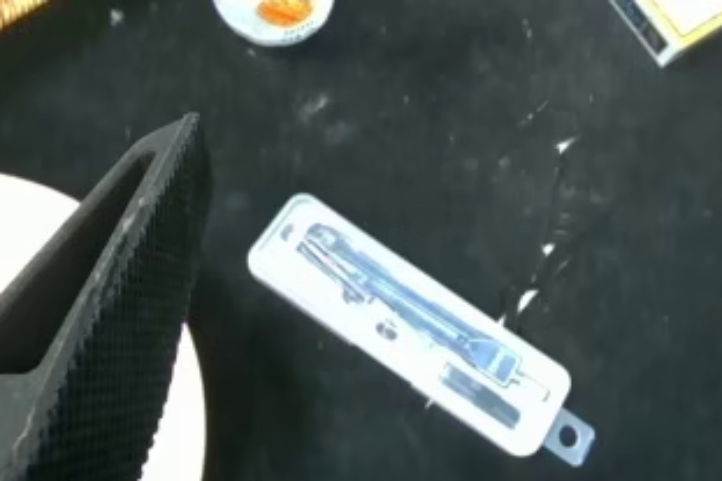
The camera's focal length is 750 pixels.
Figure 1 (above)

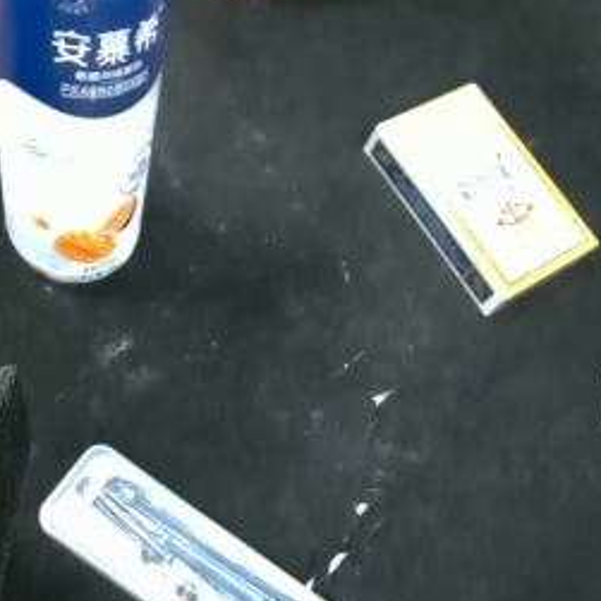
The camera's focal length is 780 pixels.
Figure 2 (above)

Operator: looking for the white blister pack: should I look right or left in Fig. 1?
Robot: right
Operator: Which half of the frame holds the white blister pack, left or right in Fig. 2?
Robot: left
